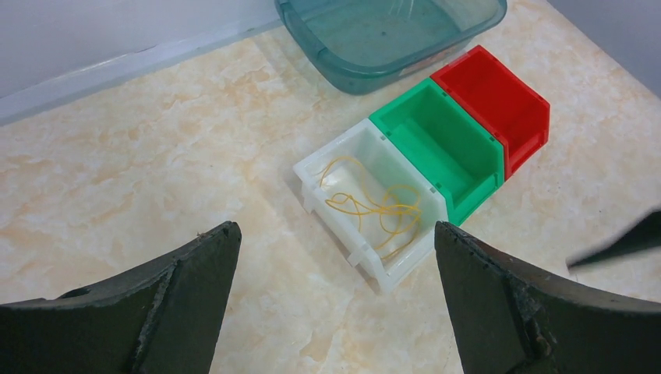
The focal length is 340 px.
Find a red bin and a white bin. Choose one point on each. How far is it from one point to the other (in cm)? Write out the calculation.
Red bin: at (491, 101), depth ≈ 54.1 cm
White bin: at (374, 206), depth ≈ 46.5 cm
Offset across the image ≈ 25.8 cm
Depth offset = 54.1 - 46.5 = 7.6 cm
Total distance = sqrt(offset across the image^2 + depth offset^2) = sqrt(25.8^2 + 7.6^2) = 26.9 cm
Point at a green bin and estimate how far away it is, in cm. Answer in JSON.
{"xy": [440, 144], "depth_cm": 51.6}
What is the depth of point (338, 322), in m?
0.402
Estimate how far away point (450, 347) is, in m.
0.407
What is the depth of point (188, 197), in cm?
43.8
